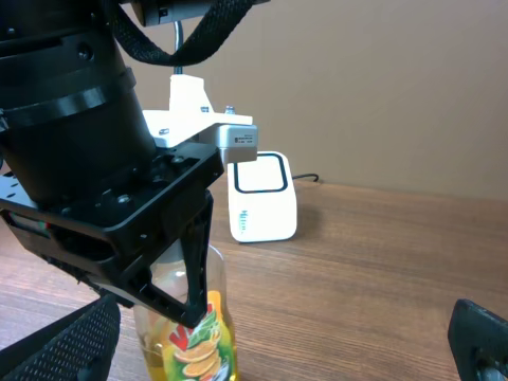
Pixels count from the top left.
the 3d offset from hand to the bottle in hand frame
0.059 m left / 0.109 m down / 0.077 m forward
